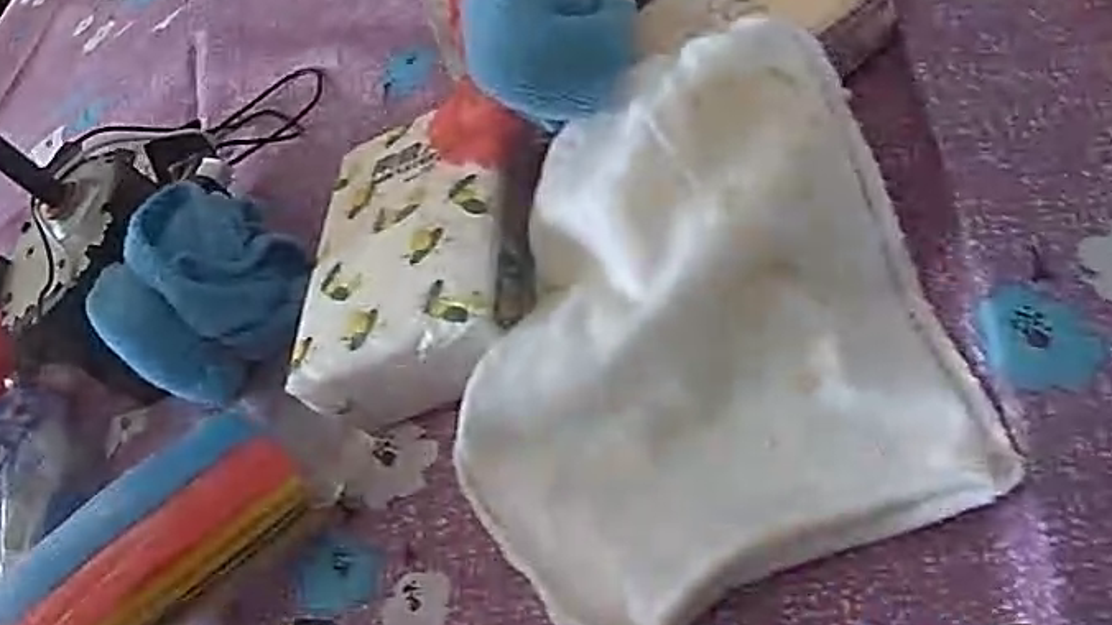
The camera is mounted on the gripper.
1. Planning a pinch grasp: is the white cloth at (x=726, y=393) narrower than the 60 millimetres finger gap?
No.
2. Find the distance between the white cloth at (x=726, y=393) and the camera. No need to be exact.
About 0.18 metres from the camera.
